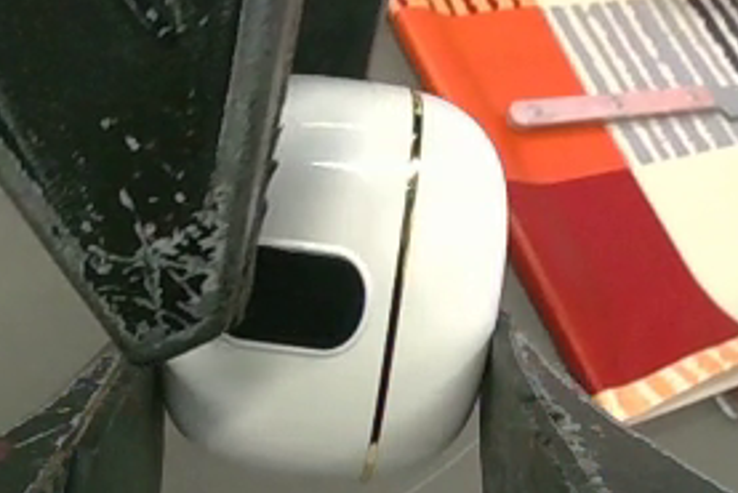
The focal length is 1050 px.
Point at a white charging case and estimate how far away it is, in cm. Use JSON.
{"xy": [347, 369], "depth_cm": 13.0}
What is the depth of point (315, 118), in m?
0.130
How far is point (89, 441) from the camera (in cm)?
10.0
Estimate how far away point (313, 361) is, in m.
0.130
